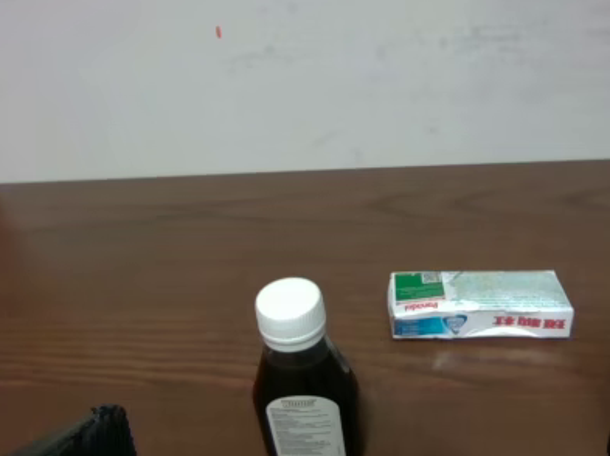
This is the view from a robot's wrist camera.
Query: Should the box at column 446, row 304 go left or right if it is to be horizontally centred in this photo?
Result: left
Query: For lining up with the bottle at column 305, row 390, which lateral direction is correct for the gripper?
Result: left
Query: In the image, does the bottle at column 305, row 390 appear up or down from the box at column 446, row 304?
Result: down
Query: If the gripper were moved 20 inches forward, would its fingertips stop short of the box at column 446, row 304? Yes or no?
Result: no
